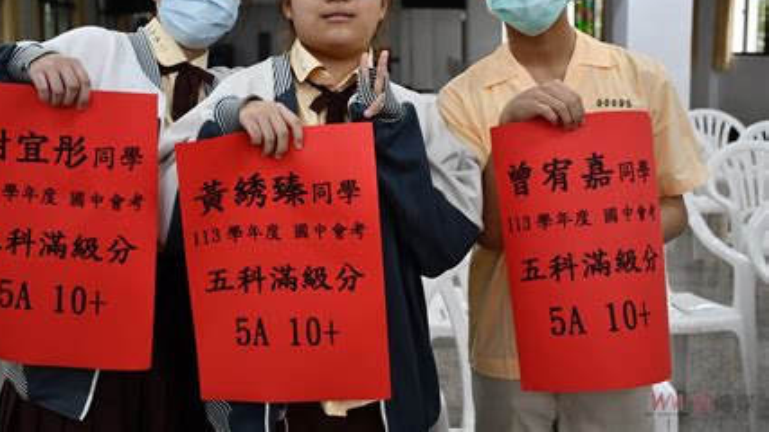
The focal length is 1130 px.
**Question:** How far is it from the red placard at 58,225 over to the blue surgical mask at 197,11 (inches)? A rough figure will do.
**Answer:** approx 17 in

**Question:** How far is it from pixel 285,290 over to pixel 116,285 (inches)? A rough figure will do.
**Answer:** approx 10 in

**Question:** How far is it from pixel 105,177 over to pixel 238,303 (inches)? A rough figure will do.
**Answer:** approx 10 in

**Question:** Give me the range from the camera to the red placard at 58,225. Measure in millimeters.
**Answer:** The depth is 1580 mm.

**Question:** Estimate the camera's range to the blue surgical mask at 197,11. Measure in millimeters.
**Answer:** I'd estimate 1802 mm.

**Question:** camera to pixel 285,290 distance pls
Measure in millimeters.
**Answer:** I'd estimate 1500 mm.

